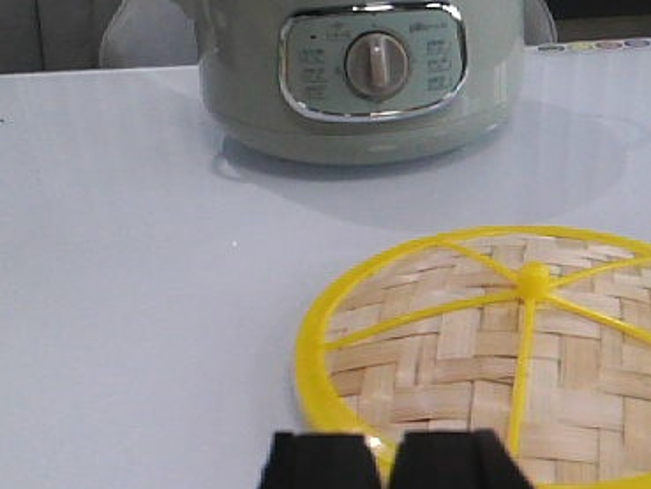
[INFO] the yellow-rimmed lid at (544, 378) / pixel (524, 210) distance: 22.2cm
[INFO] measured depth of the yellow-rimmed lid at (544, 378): 34.5cm
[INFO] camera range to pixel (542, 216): 54.2cm
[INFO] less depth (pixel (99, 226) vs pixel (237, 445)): pixel (237, 445)
